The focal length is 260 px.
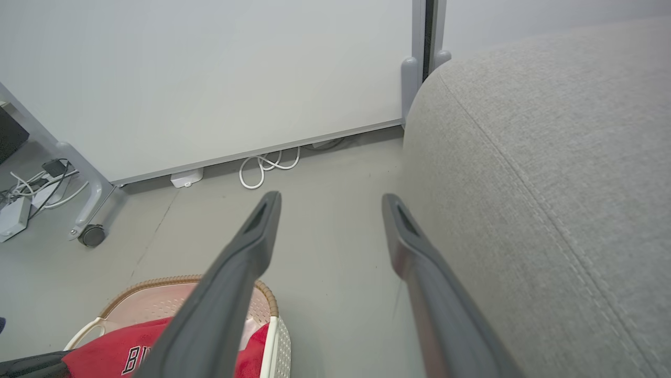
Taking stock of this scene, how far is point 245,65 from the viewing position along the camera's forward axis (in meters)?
0.587

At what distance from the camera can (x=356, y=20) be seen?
543 mm

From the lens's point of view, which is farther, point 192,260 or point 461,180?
point 192,260

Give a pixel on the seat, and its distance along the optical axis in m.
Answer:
(550, 184), 0.168 m

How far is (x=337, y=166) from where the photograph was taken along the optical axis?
29.77 inches

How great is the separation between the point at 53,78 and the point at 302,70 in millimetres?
584

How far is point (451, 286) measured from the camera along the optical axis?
0.064 metres

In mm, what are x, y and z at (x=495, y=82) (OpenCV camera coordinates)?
(168, -110, 258)

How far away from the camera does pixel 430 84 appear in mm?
342

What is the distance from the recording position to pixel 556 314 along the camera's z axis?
140 mm

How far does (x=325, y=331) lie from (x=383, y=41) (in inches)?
24.30

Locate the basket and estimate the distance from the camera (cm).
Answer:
(158, 283), 39.5 cm

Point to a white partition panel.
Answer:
(209, 79)

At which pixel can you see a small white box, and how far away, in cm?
[186, 178], 81.5 cm

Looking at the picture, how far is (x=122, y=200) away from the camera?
0.839 metres

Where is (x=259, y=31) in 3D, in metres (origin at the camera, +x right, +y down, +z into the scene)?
(-0.158, -0.337, 0.540)

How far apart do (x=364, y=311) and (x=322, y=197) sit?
30.6cm

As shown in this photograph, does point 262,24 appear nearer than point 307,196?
Yes

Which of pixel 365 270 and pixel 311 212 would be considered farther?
pixel 311 212

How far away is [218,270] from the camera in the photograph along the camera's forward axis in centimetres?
7.2

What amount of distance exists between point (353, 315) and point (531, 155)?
38.9cm
